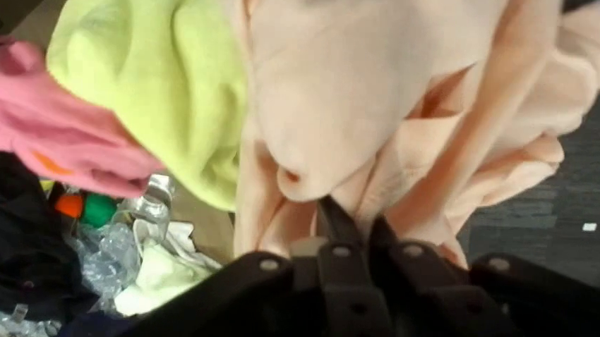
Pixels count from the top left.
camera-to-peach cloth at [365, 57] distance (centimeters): 14
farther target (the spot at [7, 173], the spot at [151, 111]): spot at [7, 173]
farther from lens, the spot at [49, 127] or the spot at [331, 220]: spot at [49, 127]
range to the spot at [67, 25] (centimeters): 29
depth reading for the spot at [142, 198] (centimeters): 95
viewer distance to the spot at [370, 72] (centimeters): 14
